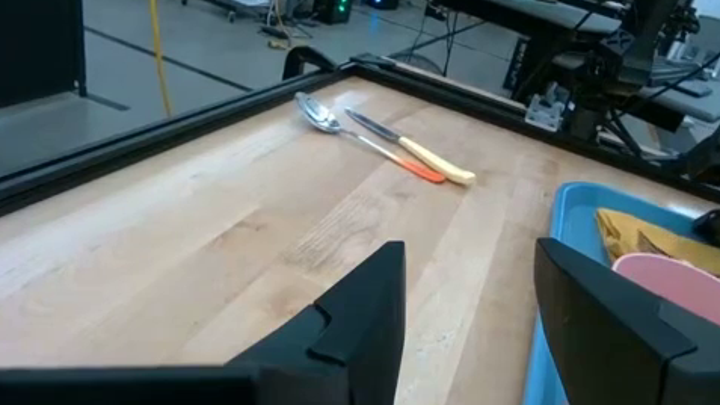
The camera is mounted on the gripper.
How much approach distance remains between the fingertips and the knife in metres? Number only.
0.401

